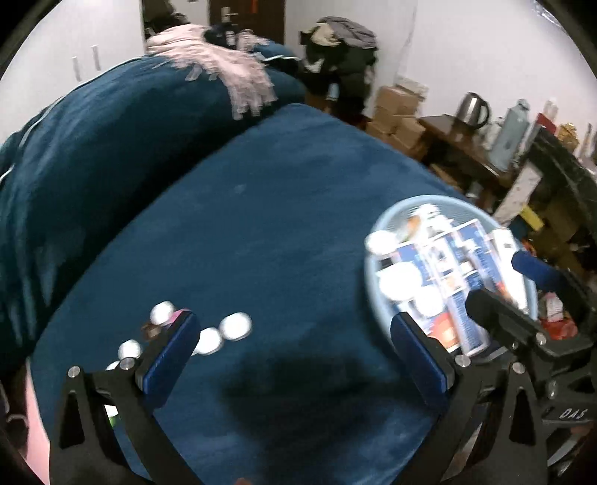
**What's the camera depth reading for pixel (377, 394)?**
Roughly 20.3 cm from the viewpoint.

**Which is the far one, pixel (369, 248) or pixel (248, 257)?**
I'd go with pixel (248, 257).

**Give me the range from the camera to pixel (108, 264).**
The depth is 31.1 cm.

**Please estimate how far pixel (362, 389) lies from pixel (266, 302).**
Best guess: 15.5 cm.

